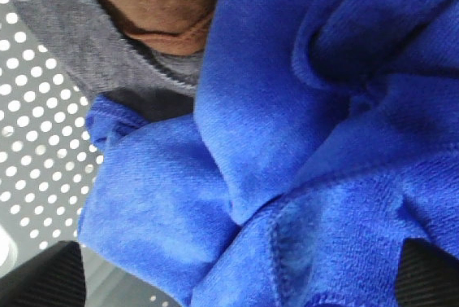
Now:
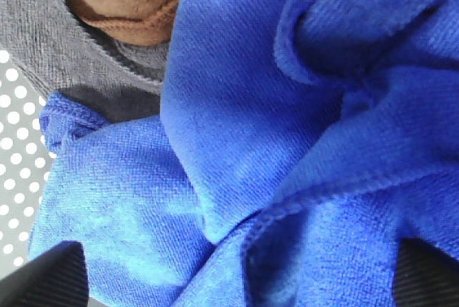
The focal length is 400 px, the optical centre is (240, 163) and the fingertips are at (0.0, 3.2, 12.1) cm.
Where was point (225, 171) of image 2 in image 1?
[250, 162]
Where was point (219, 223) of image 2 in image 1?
[245, 207]
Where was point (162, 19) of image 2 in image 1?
[196, 33]
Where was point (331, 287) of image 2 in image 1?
[341, 259]
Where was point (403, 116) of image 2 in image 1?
[397, 116]
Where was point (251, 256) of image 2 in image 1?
[275, 231]
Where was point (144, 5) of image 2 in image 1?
[180, 22]
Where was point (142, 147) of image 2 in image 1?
[178, 143]
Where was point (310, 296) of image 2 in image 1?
[323, 267]
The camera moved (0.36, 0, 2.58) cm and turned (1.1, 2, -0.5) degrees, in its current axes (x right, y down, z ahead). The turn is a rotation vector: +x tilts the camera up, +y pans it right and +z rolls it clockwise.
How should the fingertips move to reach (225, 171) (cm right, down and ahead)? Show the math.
In image 1: (250, 162)
Lens distortion: small
Corrected for the turn = (250, 162) rotated by (-1.1, -2, 0.5) degrees = (236, 170)
Disparity in x = 236 - 225 = 11 px
Pixels from centre = 236 - 240 = -4 px
Depth = (focal length * move right - pixels from centre * move ahead) / disparity = (400 * 0.36 - (-4) * 2.58) / 11 = (144 - (-10.32)) / 11 = 154.32 / 11 = 14.0 cm
Right of the camera = (x - centre x) * depth / focal length = (225 - 240) * 14.0 / 400 = -0.5 cm
Down from the camera = (y - centre y) * depth / focal length = (171 - 163) * 14.0 / 400 = 0.3 cm
Offset = (right, down, depth) - fingertips = (-0.5, 0.3, 14.0) - (0.0, 3.2, 12.1) = (-0.5, -2.9, 1.9) cm
Would closing now pinch that exact spot? no
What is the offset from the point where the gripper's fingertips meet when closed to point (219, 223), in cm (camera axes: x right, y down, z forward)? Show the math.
In image 1: (245, 207)
Lens distortion: small, but the parallax is too slight for a reliable depth
Depth by eye ~ 15.5 cm
Right of the camera = (x - centre x) * depth / focal length = (219 - 240) * 15.5 / 400 = -0.8 cm
Down from the camera = (y - centre y) * depth / focal length = (223 - 163) * 15.5 / 400 = 2.3 cm
Offset = (right, down, depth) - fingertips = (-0.8, 2.3, 15.5) - (0.0, 3.2, 12.1) = (-0.8, -0.9, 3.4) cm
Would closing now pinch that exact spot? no
